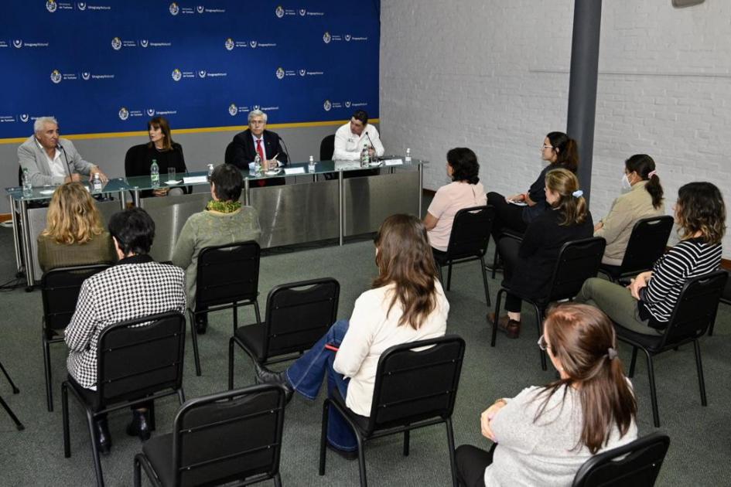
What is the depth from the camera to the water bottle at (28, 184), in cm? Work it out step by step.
Edge pixels: (24, 168), (28, 197)
Real size across the view ~ 22.3 cm
Size in the image = sqrt((28 - 24)**2 + (197 - 168)**2) = 29 px
Focal length ~ 700 px
Distance from the camera = focal length * real size / size in the image = 700 * 22.3 / 29 = 538.3 cm
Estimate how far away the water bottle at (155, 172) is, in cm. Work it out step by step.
Edge pixels: (154, 159), (155, 189)
Real size across the view ~ 26.3 cm
Size in the image = sqrt((155 - 154)**2 + (189 - 159)**2) = 30 px
Distance from the camera = focal length * real size / size in the image = 700 * 26.3 / 30 = 613.7 cm
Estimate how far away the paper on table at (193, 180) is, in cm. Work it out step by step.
Edge pixels: (183, 180), (207, 179)
Real size across the view ~ 21.3 cm
Size in the image = sqrt((207 - 183)**2 + (180 - 179)**2) = 24 px
Distance from the camera = focal length * real size / size in the image = 700 * 21.3 / 24 = 621.2 cm
